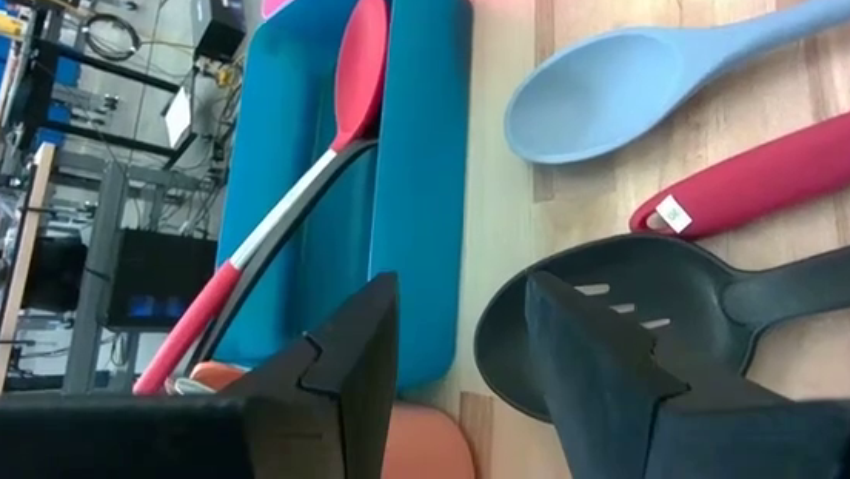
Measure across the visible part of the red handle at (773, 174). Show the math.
Real span ≈ 2.2 cm
Opposite edges: (762, 145), (785, 205)
Apparent span = √((785 - 762)² + (205 - 145)²) = 64 px
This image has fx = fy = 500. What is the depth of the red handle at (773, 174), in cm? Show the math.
Distance = focal length · real span / apparent span = 500 · 2.2 / 64 = 17.2 cm
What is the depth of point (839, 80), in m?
0.17
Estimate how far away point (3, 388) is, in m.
2.23
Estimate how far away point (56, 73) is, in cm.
277.7
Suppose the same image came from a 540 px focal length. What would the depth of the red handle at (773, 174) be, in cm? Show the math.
Distance = focal length · real span / apparent span = 540 · 2.2 / 64 = 18.6 cm
